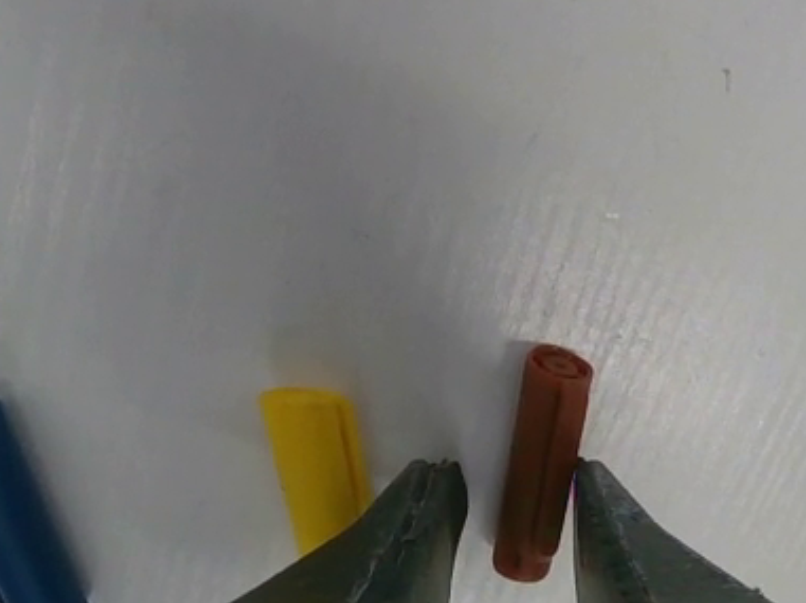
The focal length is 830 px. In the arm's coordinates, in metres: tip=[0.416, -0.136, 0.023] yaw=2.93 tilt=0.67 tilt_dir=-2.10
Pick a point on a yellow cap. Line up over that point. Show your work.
Yellow cap: pixel (309, 424)
Where the gripper would land: (507, 473)
Gap right in the image: about -0.035 m
Gap up in the image: about 0.014 m
Image right, in the arm's axes = (cos(yaw), sin(yaw)) = (cos(2.93), sin(2.93)) = (-0.978, 0.210)
Image up, in the arm's axes = (-sin(yaw), cos(yaw)) = (-0.210, -0.978)
Move = gap right * image right + gap up * image up = -0.035 * (-0.978, 0.210) + 0.014 * (-0.210, -0.978) = (0.031, -0.021) m
Target = tip + move = (0.416, -0.136) + (0.031, -0.021) = (0.447, -0.157) m
Distance to move = sqrt(0.031^2 + (-0.021)^2) = 0.037 m
Lined up already (within 0.02 m)? 0.037 >= 0.02, so no
